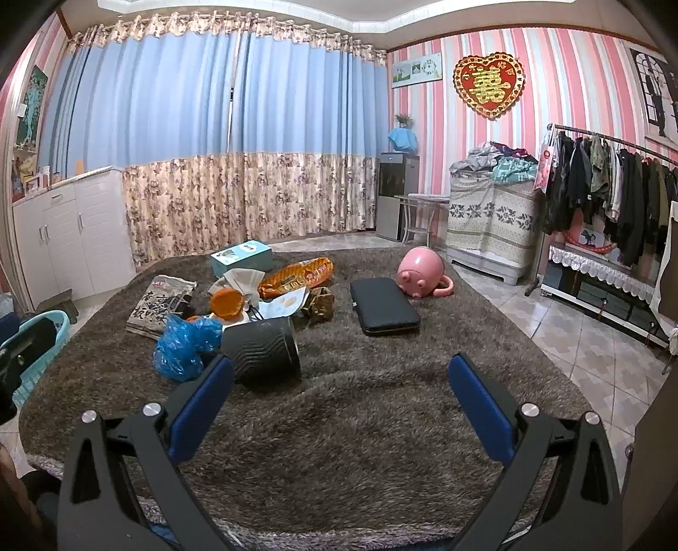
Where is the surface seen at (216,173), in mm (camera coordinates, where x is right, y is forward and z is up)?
(-1130, 2079, 961)

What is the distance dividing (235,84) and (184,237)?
1.543 meters

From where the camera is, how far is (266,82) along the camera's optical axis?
1974mm

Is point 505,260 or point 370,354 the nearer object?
point 370,354

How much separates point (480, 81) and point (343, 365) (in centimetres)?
296.9

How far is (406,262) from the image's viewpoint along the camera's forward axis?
0.448 m

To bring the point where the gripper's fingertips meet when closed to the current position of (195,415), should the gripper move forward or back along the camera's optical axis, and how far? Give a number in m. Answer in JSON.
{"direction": "back", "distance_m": 0.061}

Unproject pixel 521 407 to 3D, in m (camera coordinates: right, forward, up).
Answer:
(0.059, 0.061, -0.041)

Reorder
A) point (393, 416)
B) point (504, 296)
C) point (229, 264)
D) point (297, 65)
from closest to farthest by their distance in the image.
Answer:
point (393, 416) < point (229, 264) < point (504, 296) < point (297, 65)

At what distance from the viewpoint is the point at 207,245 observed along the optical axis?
7.437 ft

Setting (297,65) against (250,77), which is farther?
(297,65)

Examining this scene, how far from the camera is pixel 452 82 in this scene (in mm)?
2053

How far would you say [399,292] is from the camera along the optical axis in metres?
0.419

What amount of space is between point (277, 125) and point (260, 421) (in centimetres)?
268.1

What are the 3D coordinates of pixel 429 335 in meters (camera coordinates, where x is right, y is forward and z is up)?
(0.124, 0.339, -0.077)

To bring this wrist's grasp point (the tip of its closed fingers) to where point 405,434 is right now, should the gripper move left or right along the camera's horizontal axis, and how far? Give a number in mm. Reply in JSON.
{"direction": "right", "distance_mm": 56}

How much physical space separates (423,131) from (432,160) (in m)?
0.383

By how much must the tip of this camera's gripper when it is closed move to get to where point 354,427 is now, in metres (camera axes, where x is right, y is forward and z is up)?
(0.012, 0.071, -0.092)

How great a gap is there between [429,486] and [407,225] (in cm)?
287.7

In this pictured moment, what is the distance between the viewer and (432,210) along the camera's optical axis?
262.8 centimetres

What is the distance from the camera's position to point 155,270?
50.7cm

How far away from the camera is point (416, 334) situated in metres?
0.341

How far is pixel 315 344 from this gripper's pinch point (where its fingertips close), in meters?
0.191

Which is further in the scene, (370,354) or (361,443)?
(370,354)

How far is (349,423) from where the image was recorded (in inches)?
8.01

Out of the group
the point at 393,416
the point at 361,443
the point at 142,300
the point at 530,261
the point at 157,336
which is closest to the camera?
the point at 361,443

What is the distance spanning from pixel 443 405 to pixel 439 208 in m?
2.665
